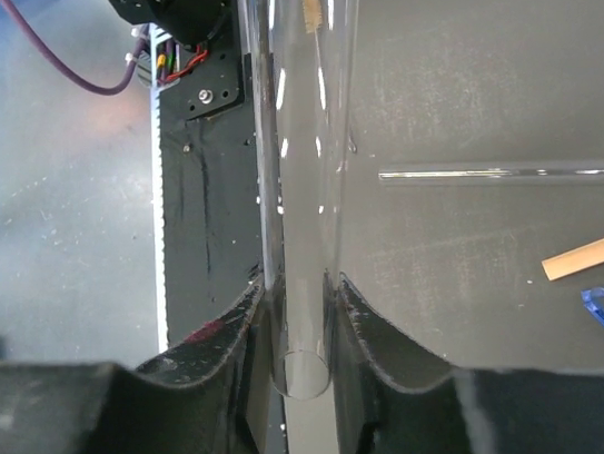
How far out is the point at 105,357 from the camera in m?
0.441

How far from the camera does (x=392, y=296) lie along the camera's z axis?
1.029 ft

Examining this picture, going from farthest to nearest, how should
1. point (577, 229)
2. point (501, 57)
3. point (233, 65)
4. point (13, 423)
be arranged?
point (233, 65) > point (501, 57) > point (577, 229) > point (13, 423)

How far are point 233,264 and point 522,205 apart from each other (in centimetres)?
23.3

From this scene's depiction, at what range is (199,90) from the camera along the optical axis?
423mm

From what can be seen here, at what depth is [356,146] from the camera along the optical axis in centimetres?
34.3

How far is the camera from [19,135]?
0.581 metres

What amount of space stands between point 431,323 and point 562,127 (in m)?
0.154

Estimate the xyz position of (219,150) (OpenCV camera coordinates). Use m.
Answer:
(-0.077, -0.071, 0.409)

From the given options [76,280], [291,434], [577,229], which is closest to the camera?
[577,229]

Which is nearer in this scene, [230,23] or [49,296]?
[230,23]

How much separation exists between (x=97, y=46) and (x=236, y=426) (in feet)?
1.861

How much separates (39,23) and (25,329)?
40.9 centimetres

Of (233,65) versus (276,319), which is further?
(233,65)

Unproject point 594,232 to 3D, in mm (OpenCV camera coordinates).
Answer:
(178, 3, 258)

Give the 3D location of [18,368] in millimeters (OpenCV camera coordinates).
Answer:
(-23, 11, 35)

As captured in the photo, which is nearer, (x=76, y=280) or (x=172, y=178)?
(x=172, y=178)

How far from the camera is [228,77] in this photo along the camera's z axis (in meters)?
0.408

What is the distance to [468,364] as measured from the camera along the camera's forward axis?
28.3 cm

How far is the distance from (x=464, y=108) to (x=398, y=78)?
0.190 feet

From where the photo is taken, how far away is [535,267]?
0.889 ft

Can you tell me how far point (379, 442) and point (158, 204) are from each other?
0.407m

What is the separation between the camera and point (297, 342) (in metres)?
0.130
